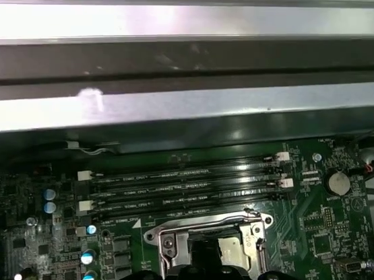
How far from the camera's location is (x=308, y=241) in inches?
8.51

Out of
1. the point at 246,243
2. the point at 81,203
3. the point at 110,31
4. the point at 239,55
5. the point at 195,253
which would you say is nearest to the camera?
the point at 239,55

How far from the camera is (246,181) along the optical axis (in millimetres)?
214

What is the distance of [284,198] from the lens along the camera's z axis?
0.668ft

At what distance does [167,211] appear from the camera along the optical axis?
20.2 cm

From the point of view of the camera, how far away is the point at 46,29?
0.759ft

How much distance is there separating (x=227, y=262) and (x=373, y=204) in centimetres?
15.8

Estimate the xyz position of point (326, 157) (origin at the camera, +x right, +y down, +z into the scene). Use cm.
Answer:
(12.1, 1.5, 23.1)

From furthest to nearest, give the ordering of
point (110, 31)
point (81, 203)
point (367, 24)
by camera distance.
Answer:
point (367, 24) → point (110, 31) → point (81, 203)

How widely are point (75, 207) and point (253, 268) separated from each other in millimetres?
141

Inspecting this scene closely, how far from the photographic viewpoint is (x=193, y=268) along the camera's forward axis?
0.11 meters

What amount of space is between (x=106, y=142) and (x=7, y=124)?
4.68 inches

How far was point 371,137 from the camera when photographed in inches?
10.05

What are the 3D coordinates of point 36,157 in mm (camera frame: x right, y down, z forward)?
(-98, 12, 174)

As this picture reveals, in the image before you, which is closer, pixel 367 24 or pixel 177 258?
pixel 177 258

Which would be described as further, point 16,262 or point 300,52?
point 16,262

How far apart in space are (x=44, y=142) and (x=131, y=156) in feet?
0.23

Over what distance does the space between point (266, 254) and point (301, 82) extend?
0.573ft

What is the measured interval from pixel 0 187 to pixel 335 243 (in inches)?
10.43

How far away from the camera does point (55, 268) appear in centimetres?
18.5

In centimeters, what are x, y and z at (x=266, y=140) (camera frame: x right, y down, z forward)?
(6.6, 0.0, 22.0)

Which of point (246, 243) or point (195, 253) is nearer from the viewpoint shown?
point (195, 253)

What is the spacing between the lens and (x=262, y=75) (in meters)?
0.07
